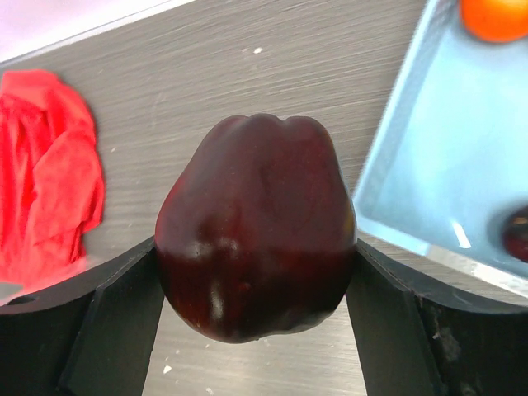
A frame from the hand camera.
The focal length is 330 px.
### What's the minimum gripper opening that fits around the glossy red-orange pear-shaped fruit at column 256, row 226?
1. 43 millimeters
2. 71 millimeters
2

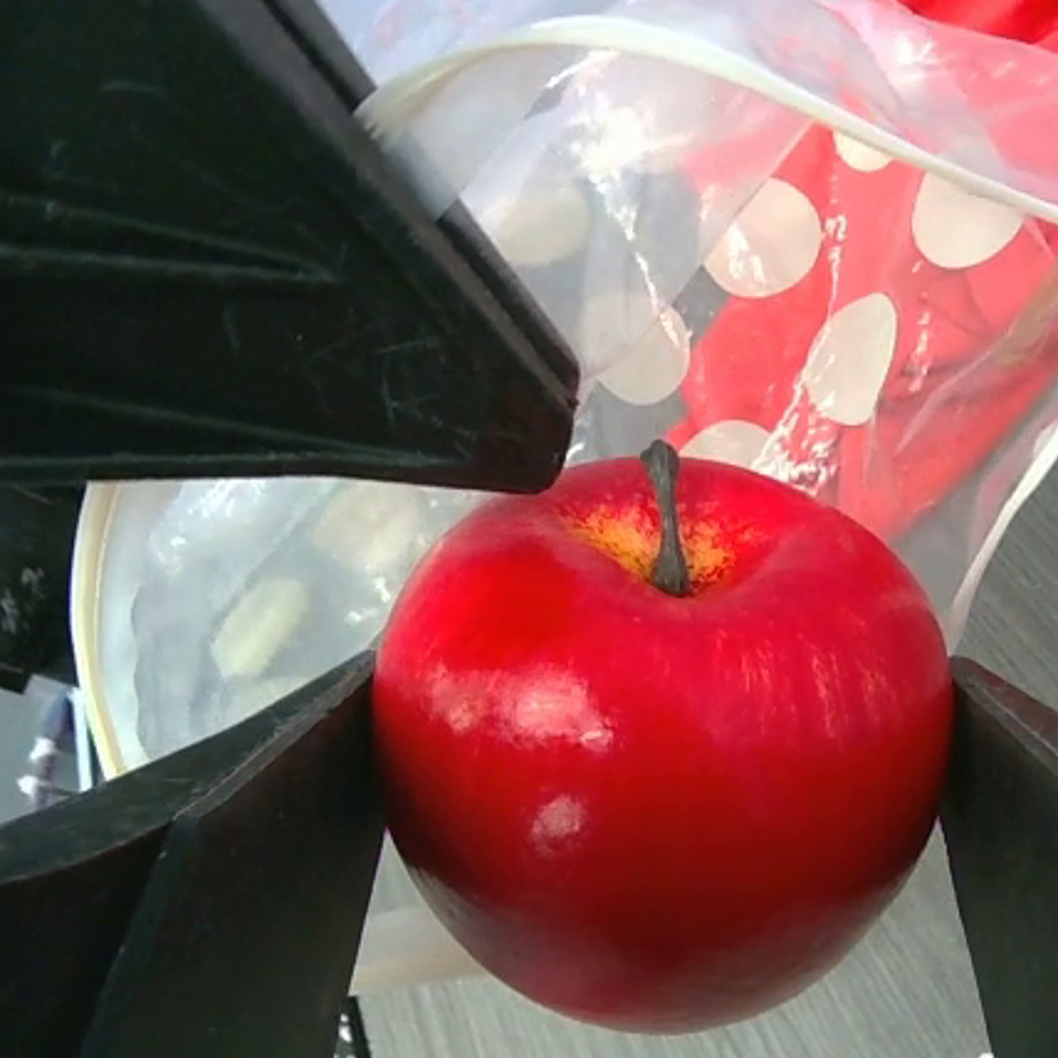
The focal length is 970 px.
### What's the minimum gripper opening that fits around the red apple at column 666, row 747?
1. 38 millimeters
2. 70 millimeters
2

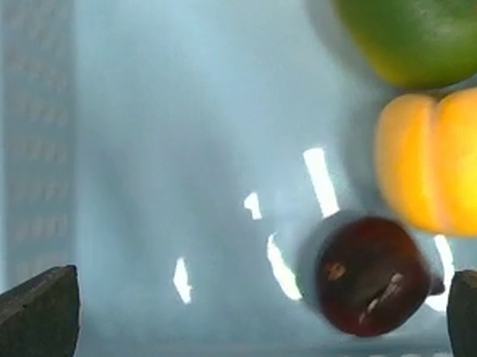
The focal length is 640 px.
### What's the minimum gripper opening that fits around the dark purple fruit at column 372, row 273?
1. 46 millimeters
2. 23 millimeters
1

